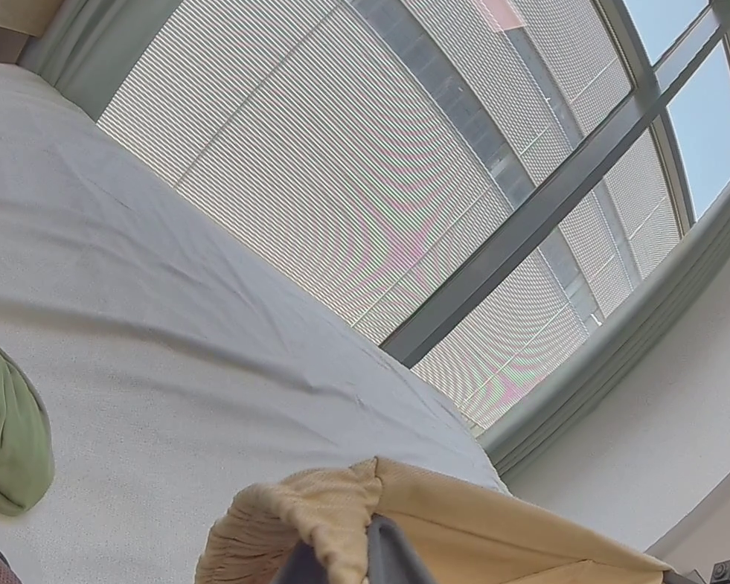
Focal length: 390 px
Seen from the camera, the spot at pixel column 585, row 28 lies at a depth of 1.27 meters.
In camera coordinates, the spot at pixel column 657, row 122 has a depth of 1.49 meters.
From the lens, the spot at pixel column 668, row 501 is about 1.41 meters away.
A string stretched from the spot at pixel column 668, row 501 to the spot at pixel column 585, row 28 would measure 2.12 meters.
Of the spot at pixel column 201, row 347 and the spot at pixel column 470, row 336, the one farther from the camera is the spot at pixel column 470, row 336.
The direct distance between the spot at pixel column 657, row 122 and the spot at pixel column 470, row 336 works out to 1.37 meters.
